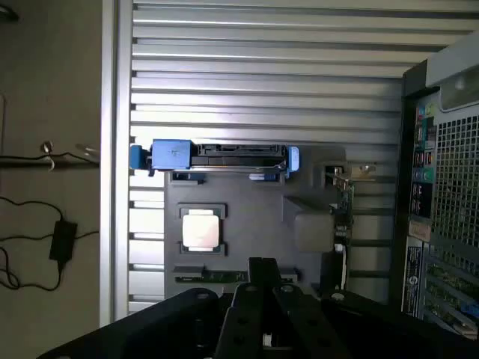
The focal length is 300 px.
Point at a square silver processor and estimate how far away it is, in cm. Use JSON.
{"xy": [200, 228], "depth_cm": 34.2}
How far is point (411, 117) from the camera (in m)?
0.33
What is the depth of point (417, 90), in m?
0.31
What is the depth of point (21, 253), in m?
1.23
